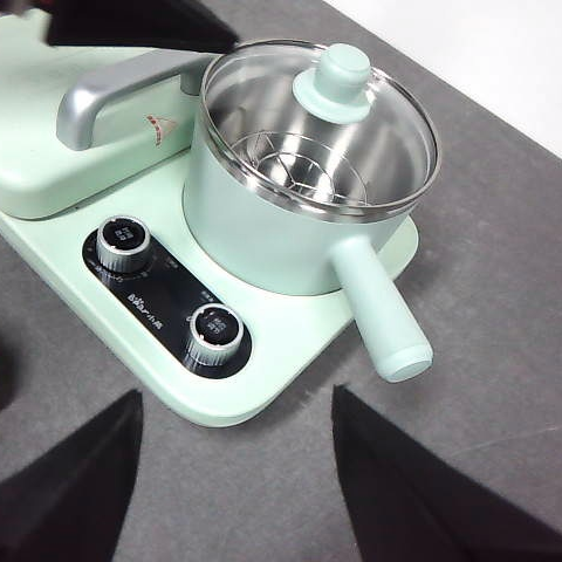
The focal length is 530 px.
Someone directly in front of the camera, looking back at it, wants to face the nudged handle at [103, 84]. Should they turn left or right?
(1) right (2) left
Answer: 1
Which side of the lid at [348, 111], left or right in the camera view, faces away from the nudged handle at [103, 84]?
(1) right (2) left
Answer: 1
